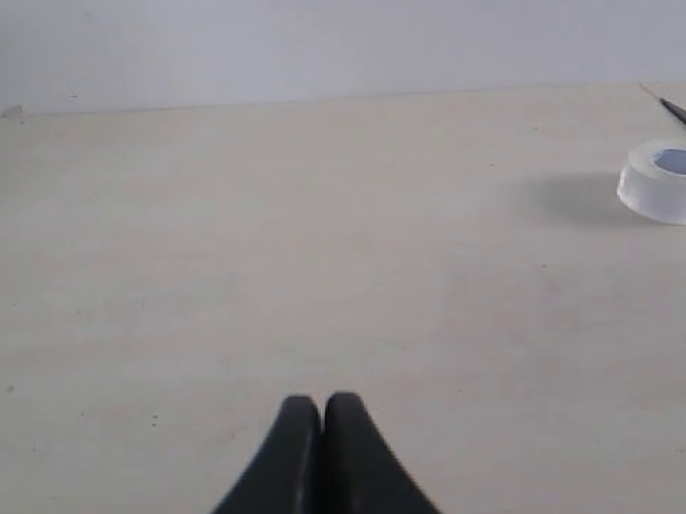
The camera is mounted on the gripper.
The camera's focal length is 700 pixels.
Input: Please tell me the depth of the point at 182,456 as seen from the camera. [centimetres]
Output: About 32.5 centimetres.
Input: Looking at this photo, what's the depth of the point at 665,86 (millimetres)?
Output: About 667 millimetres.
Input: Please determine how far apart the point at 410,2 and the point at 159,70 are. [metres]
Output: About 0.229 metres.
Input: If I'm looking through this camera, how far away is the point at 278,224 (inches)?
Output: About 19.2 inches.
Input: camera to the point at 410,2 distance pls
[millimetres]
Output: About 612 millimetres.
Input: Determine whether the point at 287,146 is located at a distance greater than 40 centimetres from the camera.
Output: Yep.
